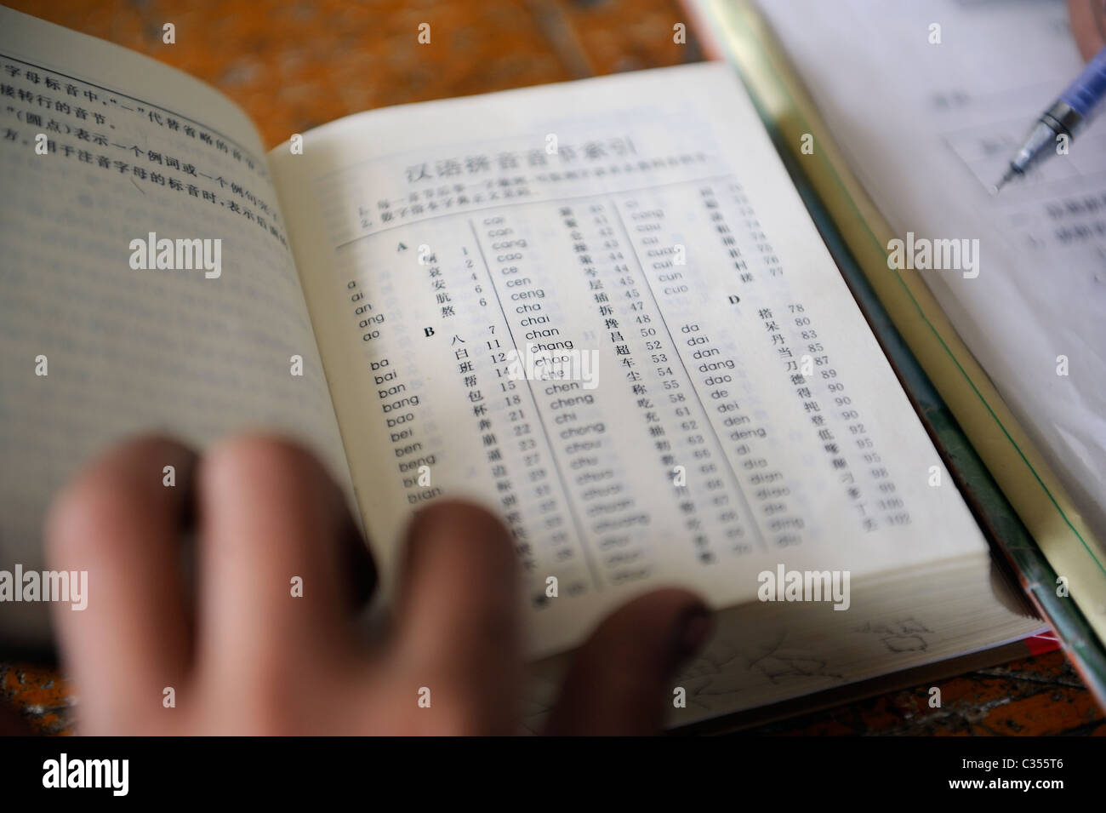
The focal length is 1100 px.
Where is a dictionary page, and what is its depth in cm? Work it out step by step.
Pixel: (607, 346)
Endpoints: (281, 147), (983, 557)
Apparent size = sqrt((983 - 281)^2 + (557 - 147)^2) = 813 px
True size: about 12.5 cm
Depth = focal length * true size / apparent size = 1100 * 12.5 / 813 = 16.9 cm
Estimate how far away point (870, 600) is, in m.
0.150
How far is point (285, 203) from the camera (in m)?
0.185
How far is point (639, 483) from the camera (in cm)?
15.5
